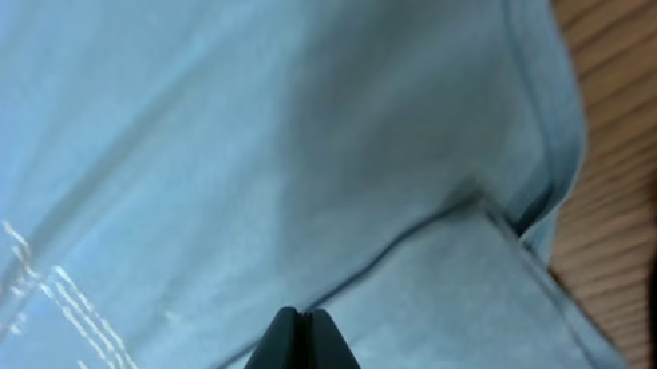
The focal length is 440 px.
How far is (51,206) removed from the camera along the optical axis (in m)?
0.21

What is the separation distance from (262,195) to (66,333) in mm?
156

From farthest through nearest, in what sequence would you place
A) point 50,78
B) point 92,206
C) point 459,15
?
1. point 92,206
2. point 50,78
3. point 459,15

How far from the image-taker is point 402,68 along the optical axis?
16.2 cm

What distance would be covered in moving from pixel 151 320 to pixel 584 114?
0.22 m

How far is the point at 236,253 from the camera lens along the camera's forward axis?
0.672ft

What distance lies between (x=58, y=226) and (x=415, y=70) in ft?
0.61

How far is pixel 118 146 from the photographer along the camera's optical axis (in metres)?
0.19

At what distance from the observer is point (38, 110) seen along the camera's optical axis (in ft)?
0.61

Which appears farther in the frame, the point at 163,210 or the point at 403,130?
the point at 163,210

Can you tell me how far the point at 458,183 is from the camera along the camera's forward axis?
17.8cm

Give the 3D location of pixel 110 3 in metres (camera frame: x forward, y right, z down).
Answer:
(0.163, -0.086, -0.071)

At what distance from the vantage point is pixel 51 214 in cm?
20.9

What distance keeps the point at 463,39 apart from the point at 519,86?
0.03m

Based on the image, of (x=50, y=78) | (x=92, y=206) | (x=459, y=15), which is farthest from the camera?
(x=92, y=206)

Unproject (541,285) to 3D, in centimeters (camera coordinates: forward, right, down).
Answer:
(19.4, 9.2, 4.3)

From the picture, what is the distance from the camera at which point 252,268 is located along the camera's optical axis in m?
0.21

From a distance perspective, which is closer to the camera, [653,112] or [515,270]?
[653,112]

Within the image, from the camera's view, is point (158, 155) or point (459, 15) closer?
point (459, 15)

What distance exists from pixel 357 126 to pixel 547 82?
0.229 ft

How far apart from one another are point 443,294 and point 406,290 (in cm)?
1.7

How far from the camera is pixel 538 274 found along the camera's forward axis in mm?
192

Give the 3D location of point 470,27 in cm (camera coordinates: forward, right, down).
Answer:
(15.4, 5.0, -5.5)
